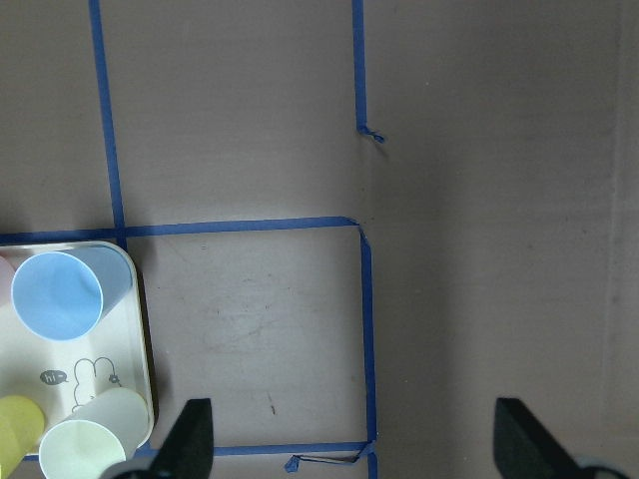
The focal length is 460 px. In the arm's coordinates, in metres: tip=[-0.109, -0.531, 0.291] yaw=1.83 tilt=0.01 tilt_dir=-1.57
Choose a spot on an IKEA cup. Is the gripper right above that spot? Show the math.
IKEA cup: pixel (65, 289)
Spot straight below the gripper: (339, 266)
Offset right in the picture ~ -0.260 m
Offset up in the picture ~ -0.015 m
Picture right, in the arm's axes = (cos(yaw), sin(yaw)) = (cos(1.83), sin(1.83)) = (-0.256, 0.967)
Picture up, in the arm's axes = (-sin(yaw), cos(yaw)) = (-0.967, -0.256)
Move = offset right * picture right + offset up * picture up = -0.260 * (-0.256, 0.967) + (-0.015) * (-0.967, -0.256) = (0.081, -0.248) m
New position = tip + move = (-0.109, -0.531) + (0.081, -0.248) = (-0.028, -0.779) m
Length of the move = sqrt(0.081**2 + (-0.248)**2) = 0.261 m
Lined up (within 0.02 m)? 0.261 >= 0.02, so no
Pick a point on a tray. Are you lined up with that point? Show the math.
Tray: pixel (61, 374)
Spot straight below the gripper: (339, 266)
Offset right in the picture ~ -0.291 m
Offset up in the picture ~ -0.110 m
Picture right, in the arm's axes = (cos(yaw), sin(yaw)) = (cos(1.83), sin(1.83)) = (-0.256, 0.967)
Picture up, in the arm's axes = (-sin(yaw), cos(yaw)) = (-0.967, -0.256)
Move = offset right * picture right + offset up * picture up = -0.291 * (-0.256, 0.967) + (-0.110) * (-0.967, -0.256) = (0.181, -0.253) m
New position = tip + move = (-0.109, -0.531) + (0.181, -0.253) = (0.072, -0.784) m
Length of the move = sqrt(0.181**2 + (-0.253)**2) = 0.311 m
Lined up (within 0.02 m)? 0.311 >= 0.02, so no
